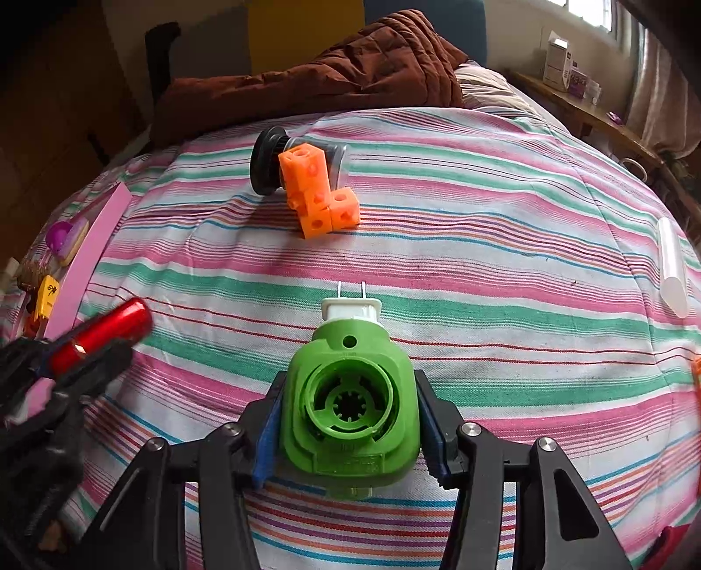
Compared with the green plug adapter seen at (349, 428), is the orange block seen at (344, 208) the object that calls for a wider grip from the robot hand?
No.

If a report wrongly lists one of the green plug adapter seen at (349, 428) or the orange block seen at (344, 208) as the smaller, which one does it list?
The green plug adapter.

